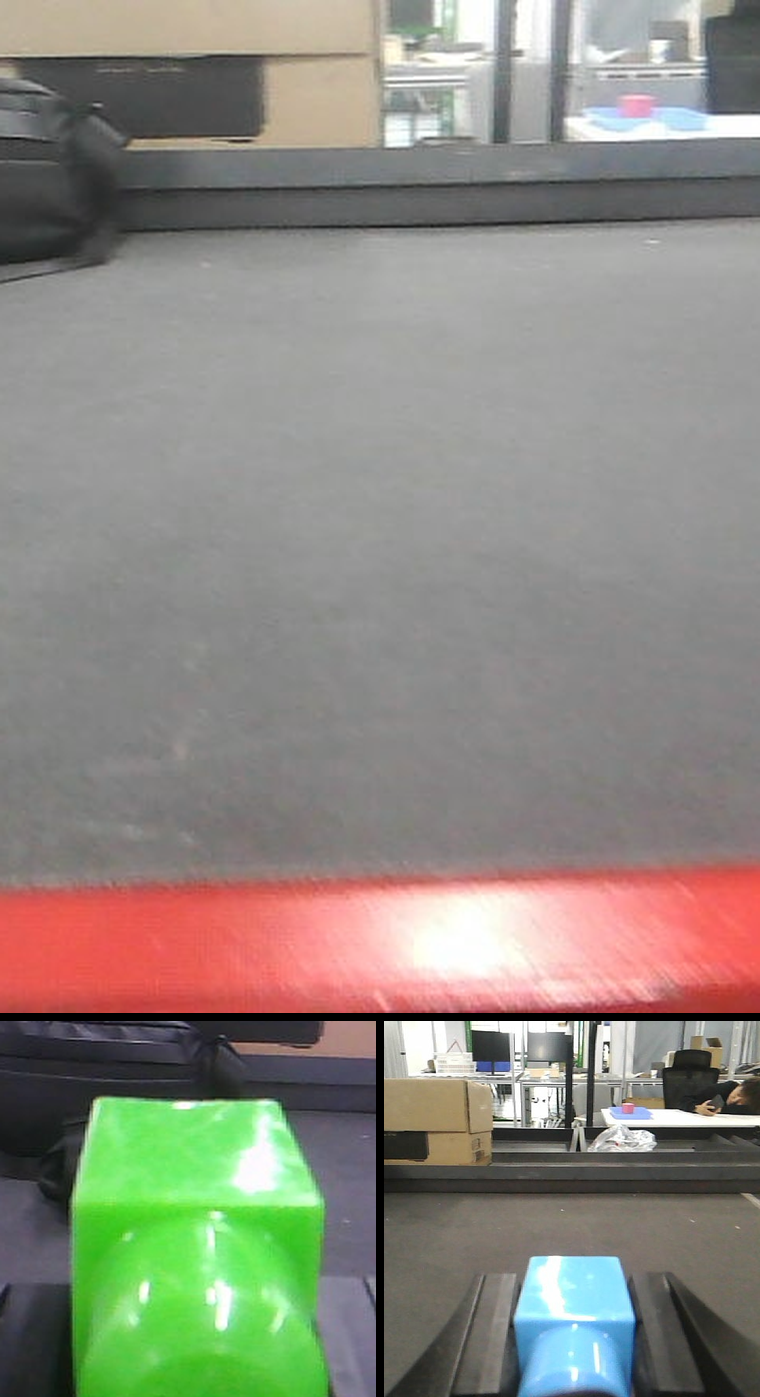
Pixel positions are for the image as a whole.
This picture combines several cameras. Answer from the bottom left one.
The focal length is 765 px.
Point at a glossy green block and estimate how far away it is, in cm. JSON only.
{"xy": [200, 1239], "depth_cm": 8.4}
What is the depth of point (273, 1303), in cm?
7.9
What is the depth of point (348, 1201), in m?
0.78
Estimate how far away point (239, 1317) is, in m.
0.08
